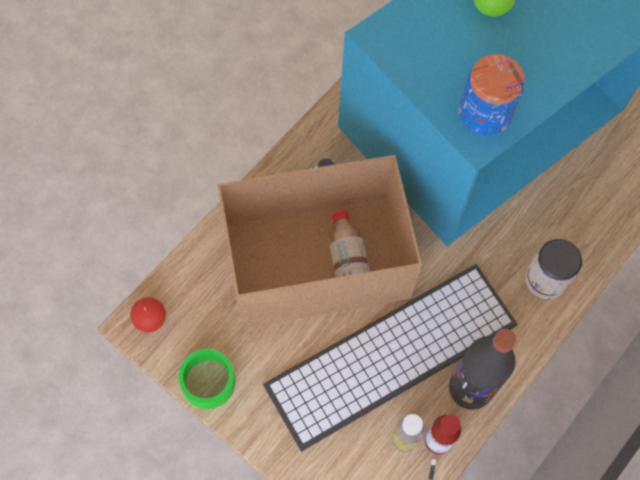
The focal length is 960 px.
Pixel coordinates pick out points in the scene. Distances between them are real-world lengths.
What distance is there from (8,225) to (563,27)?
161.6cm

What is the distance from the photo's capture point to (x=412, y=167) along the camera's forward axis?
5.389ft

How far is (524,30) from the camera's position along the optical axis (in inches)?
60.63

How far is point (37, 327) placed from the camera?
2.460m

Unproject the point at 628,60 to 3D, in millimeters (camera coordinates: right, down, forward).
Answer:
(554, -322, 1733)

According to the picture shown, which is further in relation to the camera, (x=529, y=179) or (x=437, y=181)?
(x=529, y=179)

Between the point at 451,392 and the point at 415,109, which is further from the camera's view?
the point at 451,392

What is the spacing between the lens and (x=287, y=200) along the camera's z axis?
5.553 ft

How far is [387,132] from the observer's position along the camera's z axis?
1639 mm

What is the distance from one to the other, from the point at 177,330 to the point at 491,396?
0.544 m

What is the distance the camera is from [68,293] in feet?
8.186

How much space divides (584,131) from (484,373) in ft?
1.997

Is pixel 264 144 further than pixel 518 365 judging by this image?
Yes

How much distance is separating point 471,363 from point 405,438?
0.547 ft

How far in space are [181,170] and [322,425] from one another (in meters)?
1.210

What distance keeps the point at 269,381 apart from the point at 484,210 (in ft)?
1.641

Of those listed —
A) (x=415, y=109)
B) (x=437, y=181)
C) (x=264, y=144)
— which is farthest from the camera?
(x=264, y=144)

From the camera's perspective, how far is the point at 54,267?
2.521m

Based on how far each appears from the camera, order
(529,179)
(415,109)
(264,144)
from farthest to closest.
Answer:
(264,144)
(529,179)
(415,109)

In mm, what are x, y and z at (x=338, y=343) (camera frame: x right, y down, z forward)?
(32, 177, 1652)

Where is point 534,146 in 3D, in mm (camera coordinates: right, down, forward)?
(402, -175, 1806)

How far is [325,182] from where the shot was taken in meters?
1.653

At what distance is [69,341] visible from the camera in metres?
2.448
